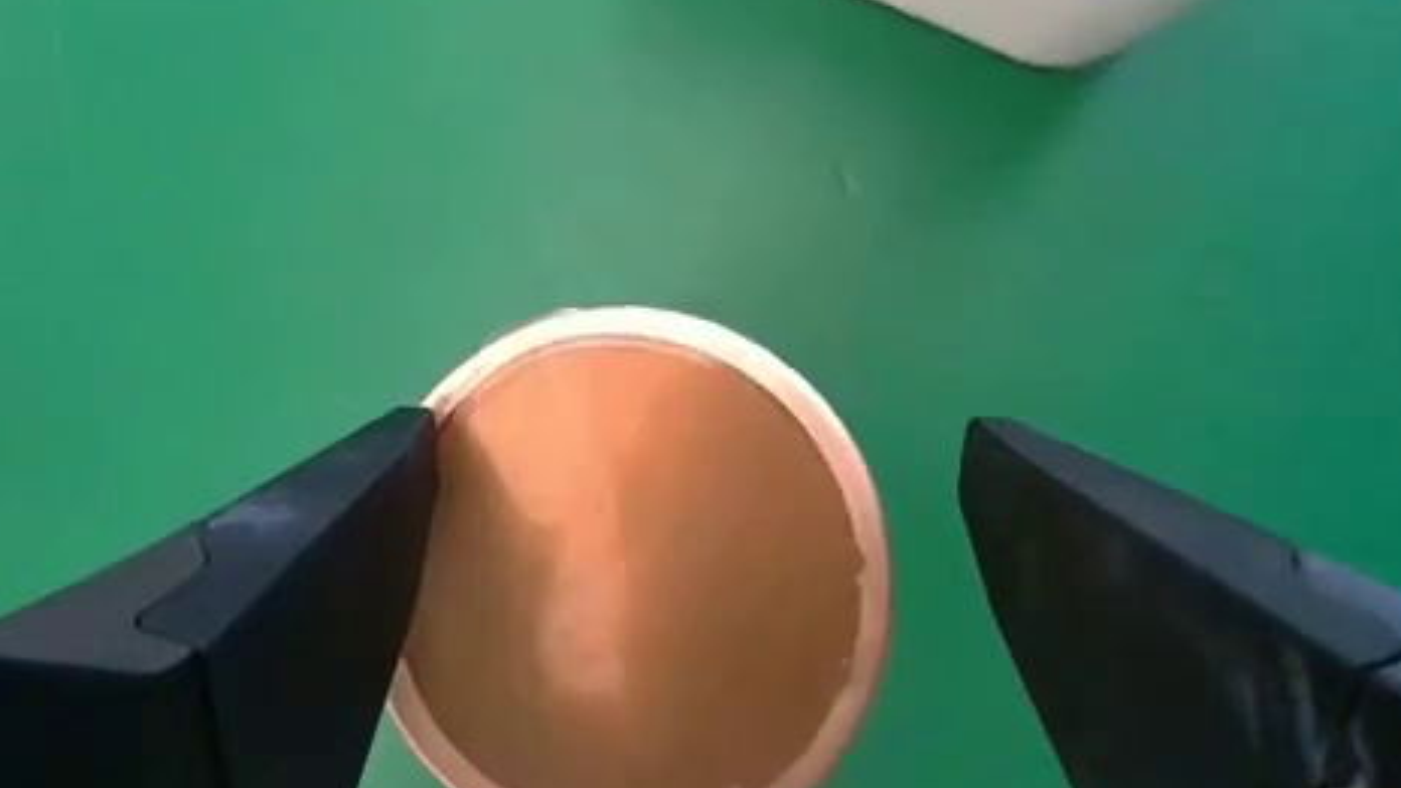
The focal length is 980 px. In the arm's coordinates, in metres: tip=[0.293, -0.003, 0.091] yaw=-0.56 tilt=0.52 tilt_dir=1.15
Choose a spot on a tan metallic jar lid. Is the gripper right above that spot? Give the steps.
Tan metallic jar lid: at (641, 557)
Going straight down, the gripper lands at: (675, 464)
Error right in the image ≈ -0.004 m
Error up in the image ≈ -0.010 m
Image right, in the arm's axes = (cos(yaw), sin(yaw)) = (cos(-0.56), sin(-0.56)) = (0.847, -0.531)
Image up, in the arm's axes = (-sin(yaw), cos(yaw)) = (0.531, 0.847)
Move = error right × image right + error up × image up = -0.004 × (0.847, -0.531) + (-0.010) × (0.531, 0.847) = (-0.009, -0.006) m
Goal = tip + move = (0.293, -0.003) + (-0.009, -0.006) = (0.284, -0.009) m
Distance to move = √((-0.009)² + (-0.006)²) = 0.011 m
Lined up (within 0.02 m)? 0.011 < 0.02, so yes
